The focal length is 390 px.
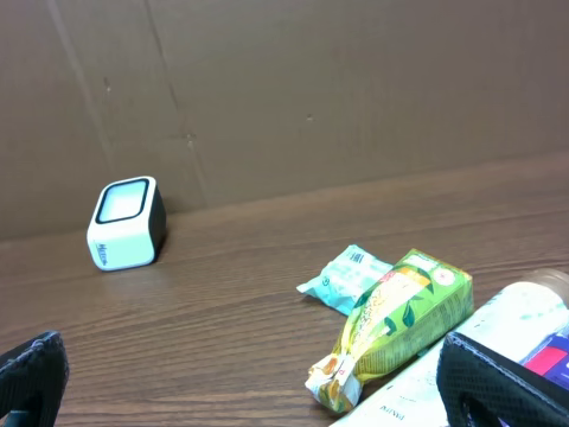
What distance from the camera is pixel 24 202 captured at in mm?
673

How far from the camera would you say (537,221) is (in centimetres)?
45.1

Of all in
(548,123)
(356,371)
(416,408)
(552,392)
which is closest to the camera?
(552,392)

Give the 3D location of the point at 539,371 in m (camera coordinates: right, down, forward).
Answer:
(0.143, 0.089, 0.228)

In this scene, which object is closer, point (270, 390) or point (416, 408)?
point (416, 408)

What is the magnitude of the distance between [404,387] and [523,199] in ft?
1.14

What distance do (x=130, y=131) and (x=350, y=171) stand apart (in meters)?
0.36

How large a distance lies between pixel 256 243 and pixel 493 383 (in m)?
0.45

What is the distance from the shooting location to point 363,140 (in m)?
0.61

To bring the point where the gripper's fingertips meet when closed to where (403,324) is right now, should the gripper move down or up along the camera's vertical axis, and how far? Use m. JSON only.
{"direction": "down", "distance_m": 0.042}

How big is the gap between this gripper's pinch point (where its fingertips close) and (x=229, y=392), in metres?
0.25

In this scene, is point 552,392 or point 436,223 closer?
point 552,392

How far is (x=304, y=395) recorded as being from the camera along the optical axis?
297 mm

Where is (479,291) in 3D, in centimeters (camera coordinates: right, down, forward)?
(17.7, 7.1, 36.8)

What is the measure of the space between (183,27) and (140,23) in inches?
2.53

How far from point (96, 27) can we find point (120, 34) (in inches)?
1.45

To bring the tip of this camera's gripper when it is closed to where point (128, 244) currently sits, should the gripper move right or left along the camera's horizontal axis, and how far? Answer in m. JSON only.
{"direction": "left", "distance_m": 0.204}

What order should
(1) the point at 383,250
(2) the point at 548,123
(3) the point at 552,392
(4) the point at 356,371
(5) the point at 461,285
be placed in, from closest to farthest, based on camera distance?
(3) the point at 552,392 < (4) the point at 356,371 < (5) the point at 461,285 < (1) the point at 383,250 < (2) the point at 548,123

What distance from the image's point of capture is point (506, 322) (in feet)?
0.89

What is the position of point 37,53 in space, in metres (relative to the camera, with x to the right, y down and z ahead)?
(-0.385, -0.249, 0.562)

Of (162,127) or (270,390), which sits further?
(162,127)

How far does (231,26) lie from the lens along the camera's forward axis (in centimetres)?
54.4

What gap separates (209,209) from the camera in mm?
650

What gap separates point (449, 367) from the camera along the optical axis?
0.09m

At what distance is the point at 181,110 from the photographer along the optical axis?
59.7cm

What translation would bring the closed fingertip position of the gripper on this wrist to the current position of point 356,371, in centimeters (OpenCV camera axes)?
(5.7, 7.2, 17.0)

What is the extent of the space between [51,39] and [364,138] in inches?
19.86
